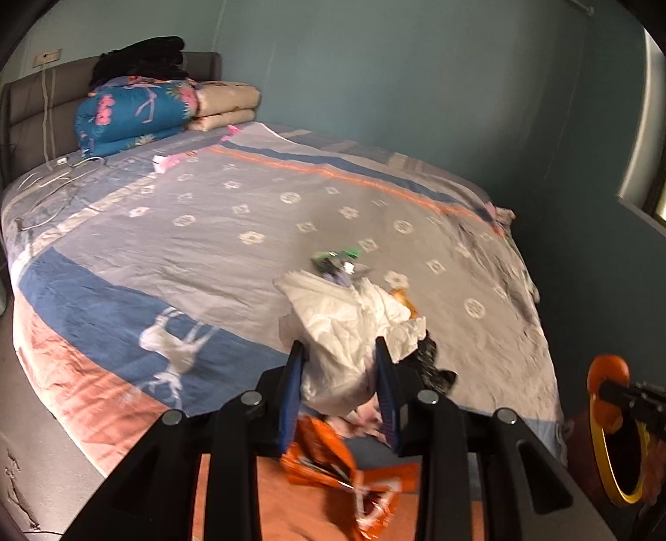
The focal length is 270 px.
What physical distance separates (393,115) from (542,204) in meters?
1.10

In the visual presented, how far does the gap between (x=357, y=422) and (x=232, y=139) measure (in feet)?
3.41

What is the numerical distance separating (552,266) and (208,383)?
4.662ft

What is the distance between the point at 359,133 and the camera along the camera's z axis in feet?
5.36

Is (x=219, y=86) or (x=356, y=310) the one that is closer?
(x=356, y=310)

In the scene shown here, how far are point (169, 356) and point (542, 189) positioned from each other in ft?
6.39

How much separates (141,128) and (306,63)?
1206mm

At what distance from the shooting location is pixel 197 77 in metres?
1.53

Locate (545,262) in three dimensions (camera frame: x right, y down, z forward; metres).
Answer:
(1.098, -0.057, 1.061)

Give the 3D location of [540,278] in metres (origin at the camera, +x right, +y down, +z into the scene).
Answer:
(1.060, 0.029, 1.062)

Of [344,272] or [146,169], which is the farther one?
[146,169]

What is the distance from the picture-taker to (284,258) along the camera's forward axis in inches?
18.32

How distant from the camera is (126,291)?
0.31 meters

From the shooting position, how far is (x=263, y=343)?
1.023 feet

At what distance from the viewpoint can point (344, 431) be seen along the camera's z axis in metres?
0.22

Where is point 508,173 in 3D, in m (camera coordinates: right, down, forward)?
(1.113, -0.634, 1.360)

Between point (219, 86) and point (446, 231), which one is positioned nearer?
point (446, 231)

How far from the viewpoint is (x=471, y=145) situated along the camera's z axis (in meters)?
1.38

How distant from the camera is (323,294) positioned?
0.12m

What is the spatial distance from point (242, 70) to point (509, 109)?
6.461 feet

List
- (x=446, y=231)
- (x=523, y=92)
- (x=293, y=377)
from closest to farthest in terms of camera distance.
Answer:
(x=293, y=377) → (x=446, y=231) → (x=523, y=92)

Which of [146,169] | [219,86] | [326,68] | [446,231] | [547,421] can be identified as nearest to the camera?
[547,421]

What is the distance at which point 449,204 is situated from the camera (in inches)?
30.70
